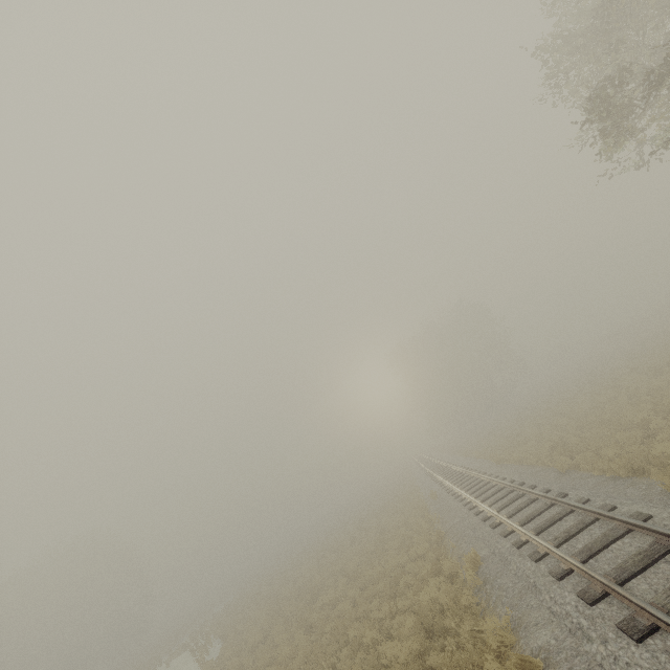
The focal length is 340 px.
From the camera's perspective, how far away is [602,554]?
7.15m

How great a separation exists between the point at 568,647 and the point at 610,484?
626 cm

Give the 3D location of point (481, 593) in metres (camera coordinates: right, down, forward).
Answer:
(3.99, 7.06, 9.16)

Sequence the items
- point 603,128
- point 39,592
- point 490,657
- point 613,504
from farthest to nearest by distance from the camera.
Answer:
point 39,592
point 603,128
point 613,504
point 490,657

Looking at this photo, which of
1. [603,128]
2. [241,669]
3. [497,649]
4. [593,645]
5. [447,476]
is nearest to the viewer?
[593,645]

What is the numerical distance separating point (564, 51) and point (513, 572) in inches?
800

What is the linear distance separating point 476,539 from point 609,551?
19.5ft

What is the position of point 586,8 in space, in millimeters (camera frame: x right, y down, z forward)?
(10128, -13119, 13477)

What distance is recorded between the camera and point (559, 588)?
274 inches

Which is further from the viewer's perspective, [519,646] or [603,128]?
[603,128]

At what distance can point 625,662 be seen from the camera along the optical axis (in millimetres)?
4797

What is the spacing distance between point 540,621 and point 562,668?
132 centimetres

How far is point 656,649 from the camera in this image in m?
4.65

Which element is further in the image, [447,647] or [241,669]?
[241,669]

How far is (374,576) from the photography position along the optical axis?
14.9m
